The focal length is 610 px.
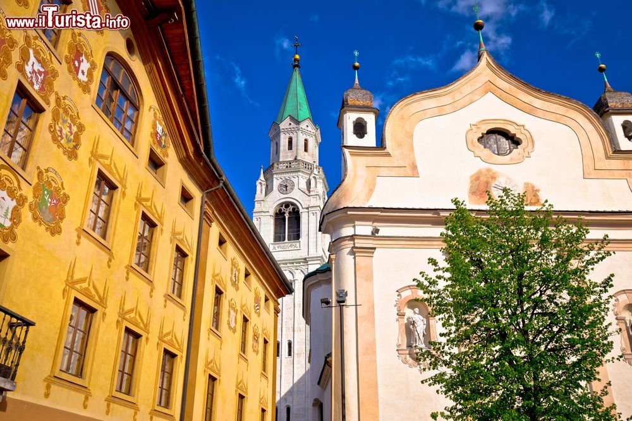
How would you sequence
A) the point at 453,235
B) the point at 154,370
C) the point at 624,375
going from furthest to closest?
the point at 624,375 → the point at 453,235 → the point at 154,370

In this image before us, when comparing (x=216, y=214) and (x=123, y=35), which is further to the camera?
(x=216, y=214)

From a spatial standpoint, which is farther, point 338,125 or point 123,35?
point 338,125

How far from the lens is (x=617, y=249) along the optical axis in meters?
23.2

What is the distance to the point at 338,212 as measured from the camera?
23094mm

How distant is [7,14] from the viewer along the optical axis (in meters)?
9.24

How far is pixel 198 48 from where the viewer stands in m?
15.7

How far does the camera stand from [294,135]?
79250 millimetres

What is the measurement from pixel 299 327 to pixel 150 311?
50634 mm

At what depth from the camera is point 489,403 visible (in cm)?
1479

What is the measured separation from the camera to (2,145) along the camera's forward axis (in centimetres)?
893

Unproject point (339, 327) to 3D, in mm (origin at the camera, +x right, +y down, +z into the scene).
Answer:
(817, 4165, 21547)

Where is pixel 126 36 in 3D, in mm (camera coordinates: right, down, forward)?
(-4202, -3872, 13500)

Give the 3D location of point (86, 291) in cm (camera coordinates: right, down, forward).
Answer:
(-405, 144, 1076)

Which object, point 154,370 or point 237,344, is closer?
point 154,370

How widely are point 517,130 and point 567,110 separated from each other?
2.67m

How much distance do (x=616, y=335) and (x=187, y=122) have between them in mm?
16320

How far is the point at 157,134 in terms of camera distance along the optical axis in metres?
14.7

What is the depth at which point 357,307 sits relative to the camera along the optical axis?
70.8ft

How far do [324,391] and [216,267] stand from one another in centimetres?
1346

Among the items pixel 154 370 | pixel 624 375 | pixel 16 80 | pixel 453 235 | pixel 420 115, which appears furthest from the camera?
pixel 420 115

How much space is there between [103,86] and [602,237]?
63.6 feet

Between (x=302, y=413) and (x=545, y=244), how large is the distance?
46.7m
